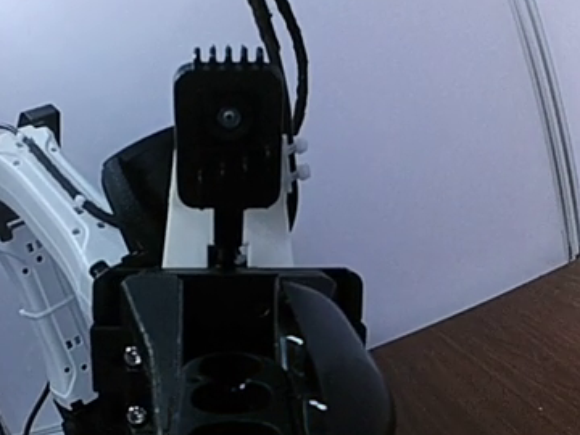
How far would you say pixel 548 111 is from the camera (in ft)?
2.692

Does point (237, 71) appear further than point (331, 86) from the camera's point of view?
No

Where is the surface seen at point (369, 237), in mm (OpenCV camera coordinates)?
(118, 29, 801)

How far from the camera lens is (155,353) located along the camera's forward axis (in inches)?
5.19

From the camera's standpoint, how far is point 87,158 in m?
0.708

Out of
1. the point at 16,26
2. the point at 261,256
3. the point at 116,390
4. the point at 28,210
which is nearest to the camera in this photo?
the point at 116,390

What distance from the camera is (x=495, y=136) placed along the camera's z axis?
32.27 inches

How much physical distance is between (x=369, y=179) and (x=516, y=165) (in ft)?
0.848

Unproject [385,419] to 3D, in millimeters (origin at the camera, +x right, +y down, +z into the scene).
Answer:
(17, 35, 89)

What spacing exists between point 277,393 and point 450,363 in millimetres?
623

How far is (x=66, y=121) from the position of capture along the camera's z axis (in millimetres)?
694

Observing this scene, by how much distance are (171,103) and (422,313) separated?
0.493 m

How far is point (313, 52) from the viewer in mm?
745

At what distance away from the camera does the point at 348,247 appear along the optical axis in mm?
797

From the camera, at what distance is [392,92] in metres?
0.776

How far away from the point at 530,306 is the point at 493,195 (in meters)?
0.193

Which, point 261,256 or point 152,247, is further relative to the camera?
point 152,247

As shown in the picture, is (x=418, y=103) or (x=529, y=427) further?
(x=418, y=103)

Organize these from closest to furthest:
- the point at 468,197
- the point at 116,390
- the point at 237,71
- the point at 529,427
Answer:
the point at 237,71 < the point at 116,390 < the point at 529,427 < the point at 468,197

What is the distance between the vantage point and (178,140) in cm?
17.9

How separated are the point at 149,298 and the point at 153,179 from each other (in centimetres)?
11.4

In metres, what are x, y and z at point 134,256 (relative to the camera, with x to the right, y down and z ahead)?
(-0.085, 0.022, 0.292)

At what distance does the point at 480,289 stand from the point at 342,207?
0.279m
